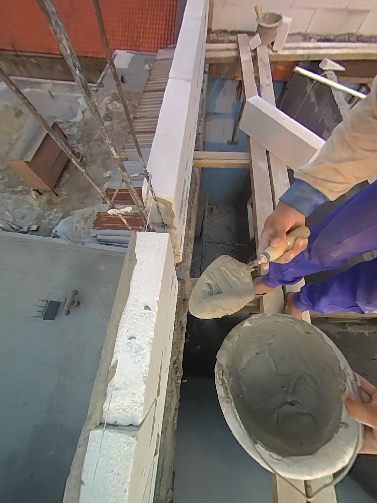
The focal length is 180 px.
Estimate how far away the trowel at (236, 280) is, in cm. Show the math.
Edges: (300, 226), (218, 318)
True size ~ 23.3 cm
Size in pixels = sqrt((300 - 218)**2 + (318 - 226)**2) = 123 px
Distance from the camera = focal length * true size / size in pixels = 180 * 23.3 / 123 = 34.1 cm
